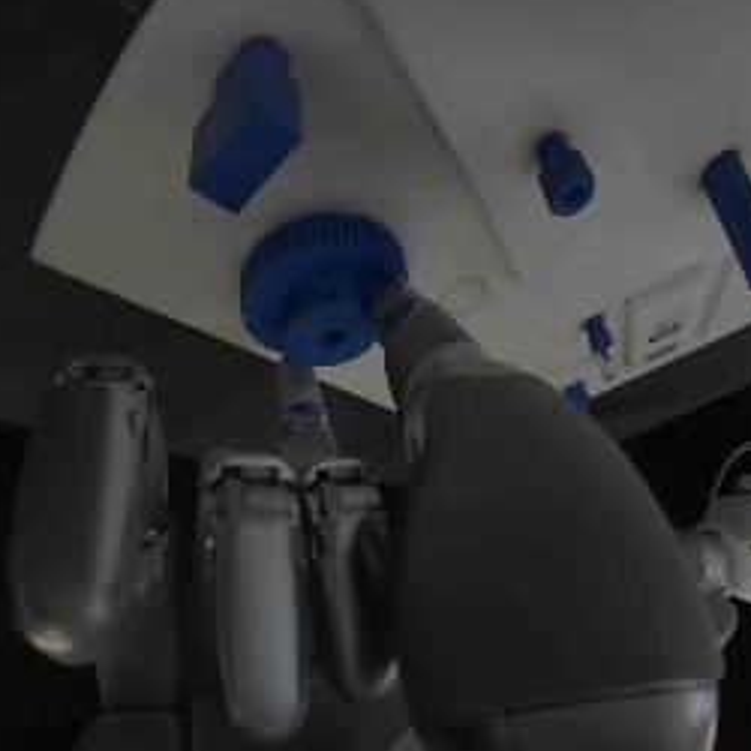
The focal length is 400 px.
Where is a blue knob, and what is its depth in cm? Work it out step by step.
Pixel: (566, 181)
Opposite edges: (563, 135), (570, 213)
Apparent size = sqrt((570 - 563)^2 + (213 - 135)^2) = 78 px
Physical size ≈ 1.7 cm
Depth = focal length * physical size / apparent size = 400 * 1.7 / 78 = 8.7 cm
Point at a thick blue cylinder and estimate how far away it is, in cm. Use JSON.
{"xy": [725, 181], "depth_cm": 9.8}
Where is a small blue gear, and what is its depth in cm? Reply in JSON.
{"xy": [304, 292], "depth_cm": 12.3}
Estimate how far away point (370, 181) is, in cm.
11.1
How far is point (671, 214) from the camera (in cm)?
12.4
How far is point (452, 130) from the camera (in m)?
0.086
